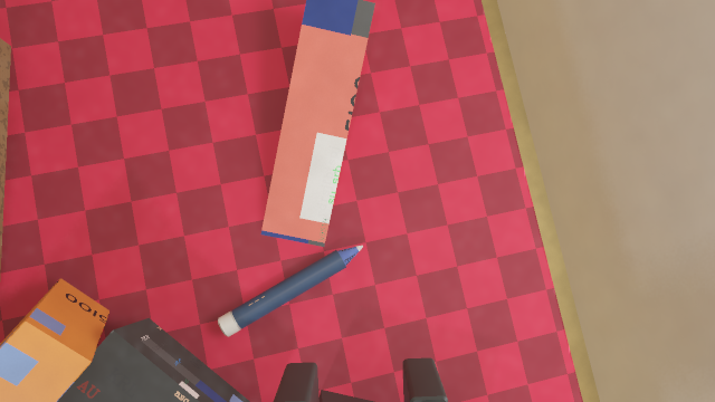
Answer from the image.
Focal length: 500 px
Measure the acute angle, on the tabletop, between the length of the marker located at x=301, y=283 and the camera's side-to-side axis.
30 degrees
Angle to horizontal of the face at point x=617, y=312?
90 degrees
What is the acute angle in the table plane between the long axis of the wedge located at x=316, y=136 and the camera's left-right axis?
79 degrees
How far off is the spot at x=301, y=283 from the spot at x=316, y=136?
9.3 centimetres
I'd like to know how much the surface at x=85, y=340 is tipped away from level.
90 degrees
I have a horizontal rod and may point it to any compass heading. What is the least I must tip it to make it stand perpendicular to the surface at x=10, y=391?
70 degrees
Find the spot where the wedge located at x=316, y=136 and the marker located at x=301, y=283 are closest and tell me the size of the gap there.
0.7 centimetres
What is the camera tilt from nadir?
9 degrees
